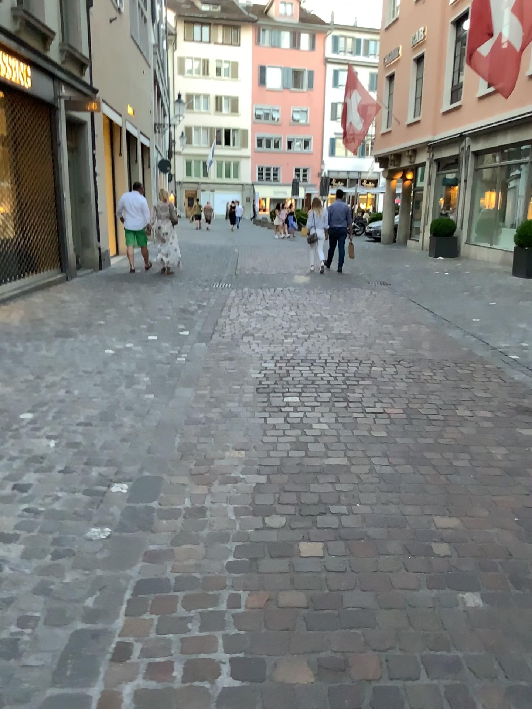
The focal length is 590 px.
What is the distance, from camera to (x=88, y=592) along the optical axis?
2.04m

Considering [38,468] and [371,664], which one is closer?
[371,664]

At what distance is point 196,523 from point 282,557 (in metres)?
0.44

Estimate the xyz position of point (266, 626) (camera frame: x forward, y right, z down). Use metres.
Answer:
(1.85, 0.00, 0.88)

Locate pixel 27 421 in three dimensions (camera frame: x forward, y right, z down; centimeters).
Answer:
(353, -142, 45)

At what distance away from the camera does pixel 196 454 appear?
320 centimetres

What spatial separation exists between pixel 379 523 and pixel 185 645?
3.25ft

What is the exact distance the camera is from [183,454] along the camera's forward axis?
126 inches

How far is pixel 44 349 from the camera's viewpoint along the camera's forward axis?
16.2ft

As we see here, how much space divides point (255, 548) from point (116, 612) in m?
0.57

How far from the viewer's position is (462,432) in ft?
11.4

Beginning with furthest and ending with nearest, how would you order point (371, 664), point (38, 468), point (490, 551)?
point (38, 468) → point (490, 551) → point (371, 664)

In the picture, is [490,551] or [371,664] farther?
[490,551]

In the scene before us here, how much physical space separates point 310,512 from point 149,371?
2.39 m

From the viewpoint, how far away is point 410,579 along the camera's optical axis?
2.07 metres

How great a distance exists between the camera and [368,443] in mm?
3312

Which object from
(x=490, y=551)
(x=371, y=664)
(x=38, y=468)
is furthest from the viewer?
(x=38, y=468)

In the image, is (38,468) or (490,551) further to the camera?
(38,468)

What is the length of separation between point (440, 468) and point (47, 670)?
201 centimetres

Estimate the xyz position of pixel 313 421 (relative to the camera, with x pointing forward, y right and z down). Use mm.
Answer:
(3660, 300, 462)

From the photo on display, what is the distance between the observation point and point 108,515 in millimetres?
2551

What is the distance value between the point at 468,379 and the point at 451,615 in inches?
115

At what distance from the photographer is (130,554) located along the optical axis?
7.41 feet
